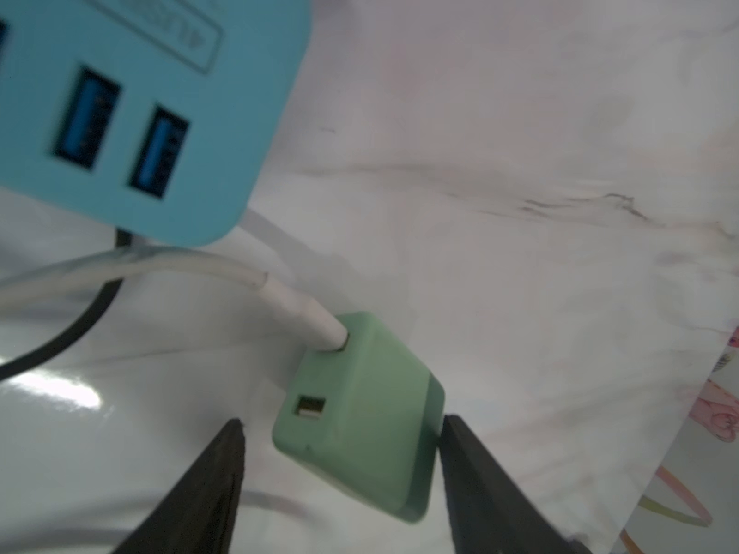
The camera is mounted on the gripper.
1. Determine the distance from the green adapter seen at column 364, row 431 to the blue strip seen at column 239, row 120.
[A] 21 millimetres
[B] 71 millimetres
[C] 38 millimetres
[B] 71 millimetres
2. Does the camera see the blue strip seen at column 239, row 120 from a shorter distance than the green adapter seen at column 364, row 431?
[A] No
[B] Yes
[B] Yes
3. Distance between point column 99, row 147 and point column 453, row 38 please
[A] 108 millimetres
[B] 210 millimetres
[A] 108 millimetres
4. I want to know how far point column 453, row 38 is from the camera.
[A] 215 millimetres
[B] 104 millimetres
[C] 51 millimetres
[B] 104 millimetres
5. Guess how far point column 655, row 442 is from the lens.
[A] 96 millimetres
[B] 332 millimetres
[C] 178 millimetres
[B] 332 millimetres
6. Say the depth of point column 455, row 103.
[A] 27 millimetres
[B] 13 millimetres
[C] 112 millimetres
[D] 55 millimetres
[C] 112 millimetres
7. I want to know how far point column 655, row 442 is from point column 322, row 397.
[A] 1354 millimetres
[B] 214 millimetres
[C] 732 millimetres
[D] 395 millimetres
[D] 395 millimetres
